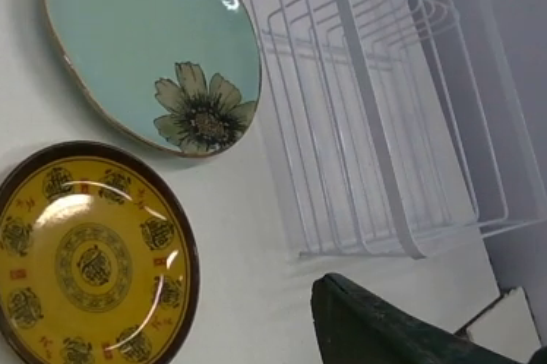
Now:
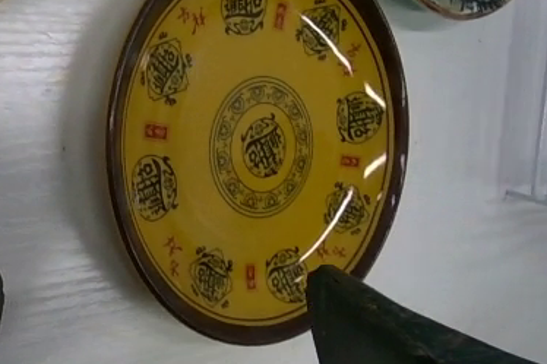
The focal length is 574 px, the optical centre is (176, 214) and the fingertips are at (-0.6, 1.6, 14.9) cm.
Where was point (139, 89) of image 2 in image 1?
[1, 252]
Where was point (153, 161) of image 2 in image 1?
[20, 292]
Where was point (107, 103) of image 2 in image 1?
out of view
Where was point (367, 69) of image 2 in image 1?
[154, 202]
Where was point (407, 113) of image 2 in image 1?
[187, 221]
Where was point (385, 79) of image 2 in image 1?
[167, 205]
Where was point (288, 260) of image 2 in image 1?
[132, 335]
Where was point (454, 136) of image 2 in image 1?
[240, 226]
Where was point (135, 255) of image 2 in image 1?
[19, 352]
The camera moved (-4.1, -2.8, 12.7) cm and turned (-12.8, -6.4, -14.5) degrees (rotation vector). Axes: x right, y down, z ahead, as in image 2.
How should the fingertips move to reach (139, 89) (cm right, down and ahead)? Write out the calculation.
Match in image 1: (1, 252)
Lens distortion: small
Without the rotation = (1, 252) rotated by (12.8, 6.4, 14.5) degrees = (78, 88)
Parallax in x = 78 - 139 = -61 px
Pixels from centre = 78 - 176 = -98 px
Depth = (focal length · move right - pixels from centre · move ahead) / parallax = (574 · (-4.1) - (-98) · 12.7) / (-61) = (-2353.4 - (-1244.6)) / (-61) = -1108.8 / (-61) = 18.2 cm
Right of the camera = (x - centre x) · depth / focal length = (139 - 176) · 18.2 / 574 = -1.2 cm
Down from the camera = (y - centre y) · depth / focal length = (89 - 214) · 18.2 / 574 = -4.0 cm
From the fingertips = (right, down, depth) - fingertips = (-1.2, -4.0, 18.2) - (-0.6, 1.6, 14.9) = (-0.6, -5.6, 3.3) cm
Is that point where the fingertips would close? no
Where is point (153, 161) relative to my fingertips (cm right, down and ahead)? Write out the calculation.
Match in image 1: (20, 292)
Lens distortion: small
Without the rotation = (20, 292) rotated by (12.8, 6.4, 14.5) degrees = (88, 131)
Parallax in x = 88 - 153 = -65 px
Pixels from centre = 88 - 176 = -88 px
Depth = (focal length · move right - pixels from centre · move ahead) / parallax = (574 · (-4.1) - (-88) · 12.7) / (-65) = (-2353.4 - (-1117.6)) / (-65) = -1235.8 / (-65) = 19.0 cm
Right of the camera = (x - centre x) · depth / focal length = (153 - 176) · 19.0 / 574 = -0.8 cm
Down from the camera = (y - centre y) · depth / focal length = (161 - 214) · 19.0 / 574 = -1.8 cm
From the fingertips = (right, down, depth) - fingertips = (-0.8, -1.8, 19.0) - (-0.6, 1.6, 14.9) = (-0.2, -3.4, 4.1) cm
Is that point where the fingertips would close? no
